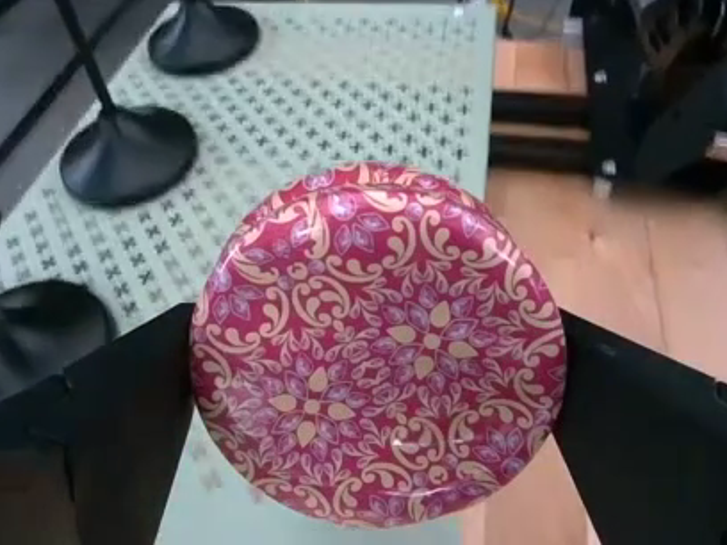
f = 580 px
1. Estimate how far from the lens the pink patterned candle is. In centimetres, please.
about 8.8 cm
